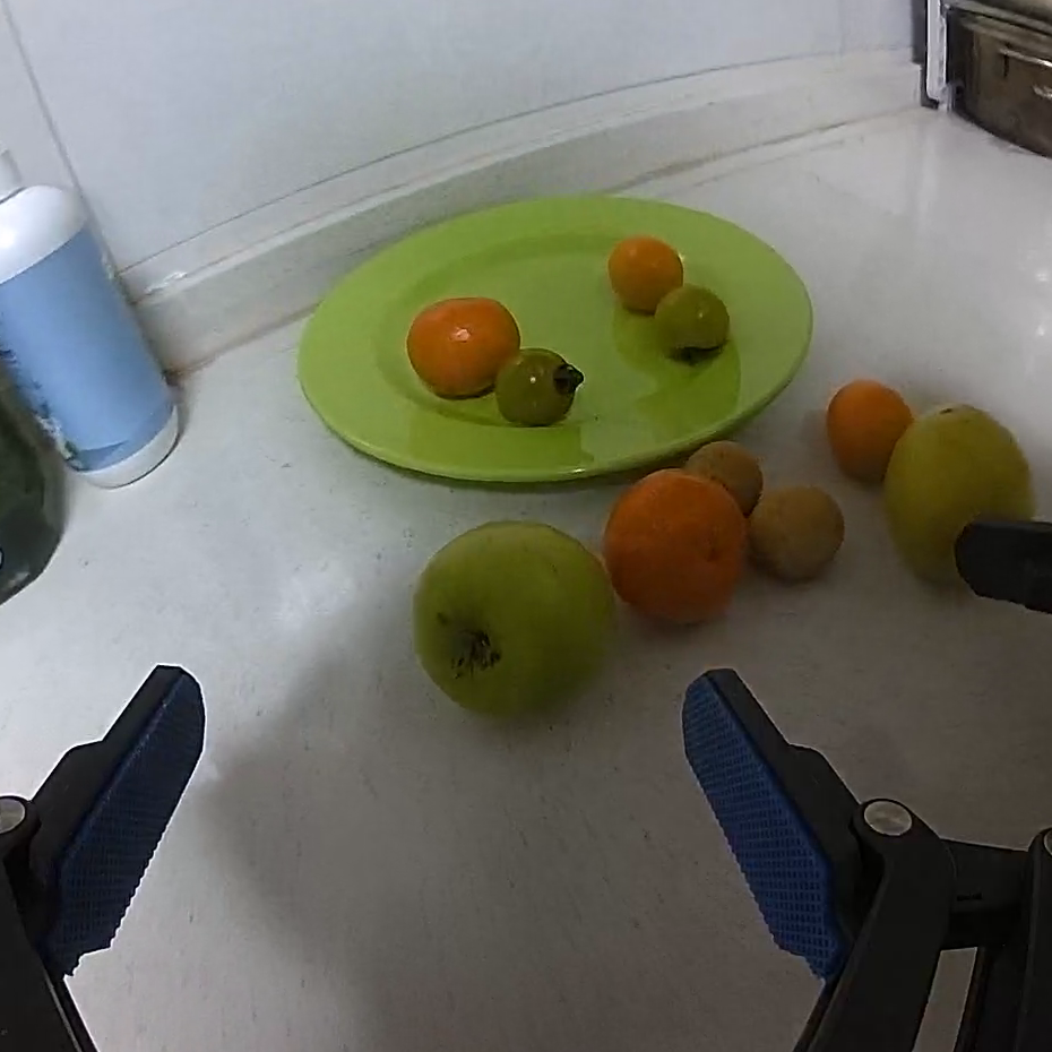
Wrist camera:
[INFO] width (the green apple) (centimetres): 4.9
